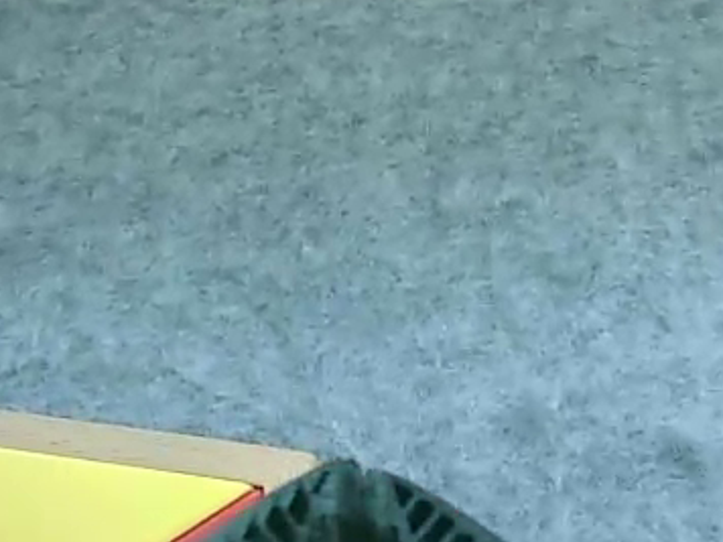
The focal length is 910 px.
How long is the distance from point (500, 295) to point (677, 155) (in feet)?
0.236

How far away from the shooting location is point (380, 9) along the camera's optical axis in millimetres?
310

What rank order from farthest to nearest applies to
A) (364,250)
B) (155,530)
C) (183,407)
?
(364,250) > (183,407) > (155,530)

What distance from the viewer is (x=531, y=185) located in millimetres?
262

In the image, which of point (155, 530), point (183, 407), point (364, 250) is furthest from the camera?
point (364, 250)

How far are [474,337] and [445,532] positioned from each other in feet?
0.405

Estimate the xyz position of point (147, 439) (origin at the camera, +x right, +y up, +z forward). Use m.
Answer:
(-0.050, -0.040, 0.217)

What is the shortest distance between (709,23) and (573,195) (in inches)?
3.39

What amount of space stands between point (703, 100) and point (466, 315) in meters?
0.106

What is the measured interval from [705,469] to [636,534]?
0.078 ft

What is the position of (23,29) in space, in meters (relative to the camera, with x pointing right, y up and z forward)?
(-0.111, 0.080, 0.316)

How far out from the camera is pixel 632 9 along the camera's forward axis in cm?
30.0

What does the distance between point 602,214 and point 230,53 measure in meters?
0.132

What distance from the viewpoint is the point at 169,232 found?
263 millimetres

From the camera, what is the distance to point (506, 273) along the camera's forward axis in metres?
0.245

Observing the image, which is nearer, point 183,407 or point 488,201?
point 183,407

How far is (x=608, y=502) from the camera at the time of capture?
0.207 metres

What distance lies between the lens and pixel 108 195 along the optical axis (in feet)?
0.894

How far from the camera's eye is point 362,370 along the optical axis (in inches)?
9.13

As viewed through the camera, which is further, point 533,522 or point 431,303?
point 431,303

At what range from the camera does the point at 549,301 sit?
0.784 ft

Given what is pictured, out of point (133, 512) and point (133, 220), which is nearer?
point (133, 512)

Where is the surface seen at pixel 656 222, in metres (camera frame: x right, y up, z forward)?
(0.082, 0.014, 0.251)
